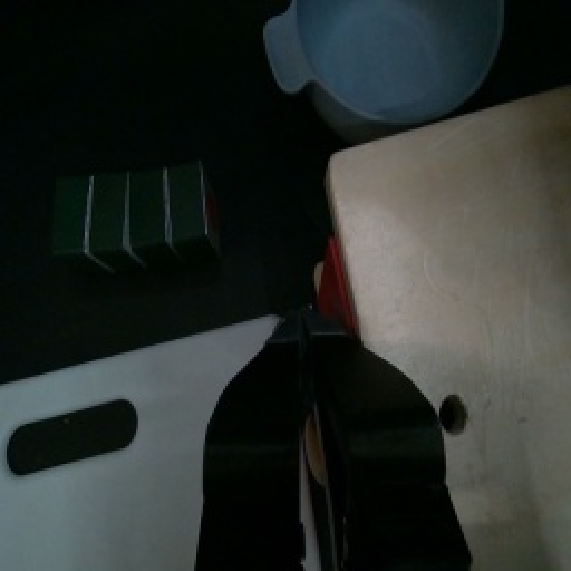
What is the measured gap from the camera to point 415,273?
103 mm

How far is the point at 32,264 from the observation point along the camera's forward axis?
0.21m

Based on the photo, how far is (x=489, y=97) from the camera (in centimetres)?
22.4

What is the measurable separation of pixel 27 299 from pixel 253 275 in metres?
0.14

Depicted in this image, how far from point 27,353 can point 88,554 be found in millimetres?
91

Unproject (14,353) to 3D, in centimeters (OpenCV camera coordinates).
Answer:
(-15.9, 3.1, 20.2)

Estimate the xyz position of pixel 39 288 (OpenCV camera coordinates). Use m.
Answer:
(-0.150, 0.002, 0.210)

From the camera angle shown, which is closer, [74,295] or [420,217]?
[420,217]

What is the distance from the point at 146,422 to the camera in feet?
0.63

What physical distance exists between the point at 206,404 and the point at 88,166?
140 millimetres

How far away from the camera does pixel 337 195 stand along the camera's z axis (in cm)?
10.8

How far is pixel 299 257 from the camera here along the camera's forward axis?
0.682 feet

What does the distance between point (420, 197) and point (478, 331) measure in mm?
34

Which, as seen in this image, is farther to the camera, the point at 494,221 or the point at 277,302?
the point at 277,302

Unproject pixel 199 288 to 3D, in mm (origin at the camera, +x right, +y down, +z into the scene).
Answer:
(-52, 2, 206)

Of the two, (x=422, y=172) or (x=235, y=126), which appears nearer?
(x=422, y=172)

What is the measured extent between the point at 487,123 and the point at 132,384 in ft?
0.63

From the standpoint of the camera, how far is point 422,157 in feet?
0.36

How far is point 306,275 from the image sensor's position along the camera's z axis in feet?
0.68

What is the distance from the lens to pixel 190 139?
8.93 inches

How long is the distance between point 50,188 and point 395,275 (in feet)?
0.74
